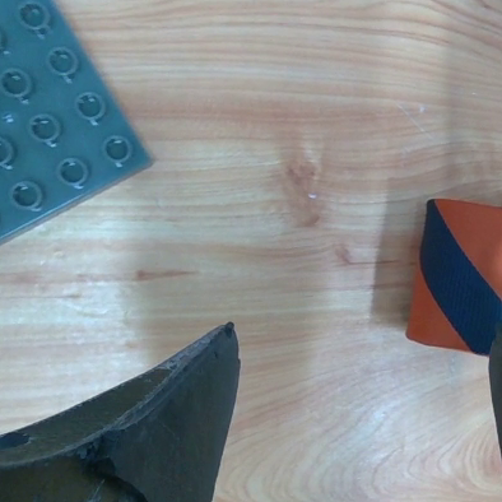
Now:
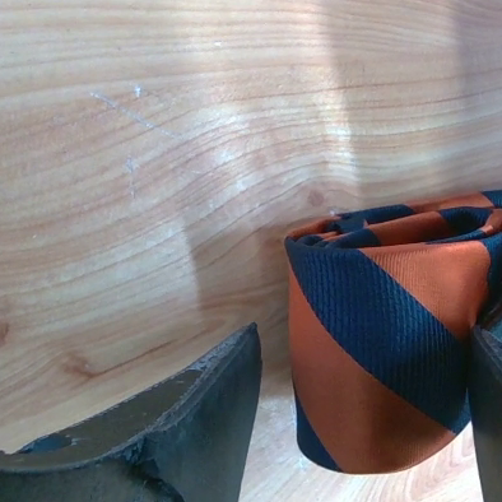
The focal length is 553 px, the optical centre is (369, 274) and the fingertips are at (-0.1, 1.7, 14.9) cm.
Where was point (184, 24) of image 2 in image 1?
[458, 79]
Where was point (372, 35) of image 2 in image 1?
out of view
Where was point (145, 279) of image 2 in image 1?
[395, 217]
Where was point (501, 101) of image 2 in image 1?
out of view
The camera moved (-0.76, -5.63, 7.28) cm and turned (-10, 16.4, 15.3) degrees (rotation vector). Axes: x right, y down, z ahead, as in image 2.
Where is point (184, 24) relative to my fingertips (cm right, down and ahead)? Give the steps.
Match in image 1: (458, 79)
Lens distortion: small
With the camera's turn undone = (458, 79) rotated by (10, -16.4, -15.3) degrees = (227, -36)
Shift in y = -36 - 24 = -60 px
Pixels from centre = -36 - 274 = -310 px
Depth = (focal length · move down - pixels from centre · move ahead) / shift = (553 · (-5.63) - (-310) · 7.28) / (-60) = (-3113.39 - (-2256.8)) / (-60) = -856.59 / (-60) = 14.3 cm
Right of the camera = (x - centre x) · depth / focal length = (184 - 369) · 14.3 / 553 = -4.8 cm
Down from the camera = (y - centre y) · depth / focal length = (24 - 274) · 14.3 / 553 = -6.5 cm
From the fingertips = (right, down, depth) - fingertips = (-4.8, -6.5, 14.3) - (-0.1, 1.7, 14.9) = (-4.7, -8.2, -0.6) cm
Between the fingers? no
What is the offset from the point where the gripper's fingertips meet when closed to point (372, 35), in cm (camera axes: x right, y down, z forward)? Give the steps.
Match in image 1: out of view, so can't triangulate
Depth ≈ 17.3 cm
Right of the camera = (x - centre x) · depth / focal length = (372 - 369) · 17.3 / 553 = 0.1 cm
Down from the camera = (y - centre y) · depth / focal length = (35 - 274) · 17.3 / 553 = -7.5 cm
From the fingertips = (right, down, depth) - fingertips = (0.1, -7.5, 17.3) - (-0.1, 1.7, 14.9) = (0.2, -9.2, 2.4) cm
Between the fingers? no
